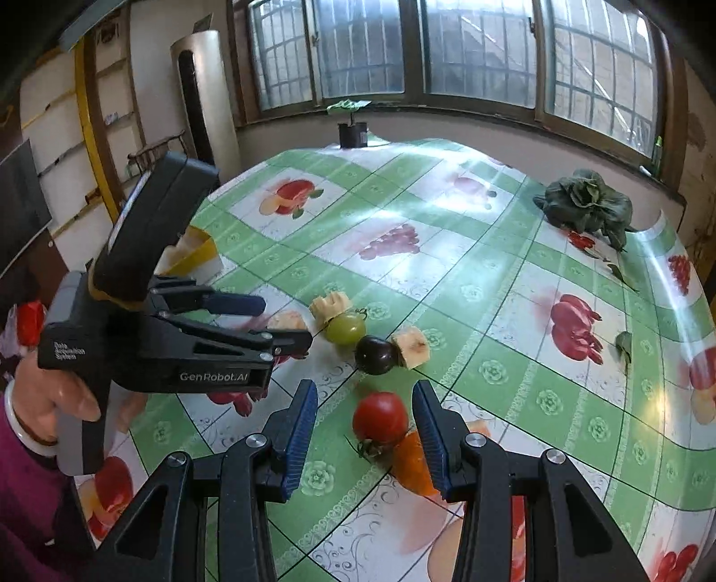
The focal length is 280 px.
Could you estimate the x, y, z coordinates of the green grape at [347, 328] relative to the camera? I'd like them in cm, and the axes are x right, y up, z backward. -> -0.9, -0.7, -19.5
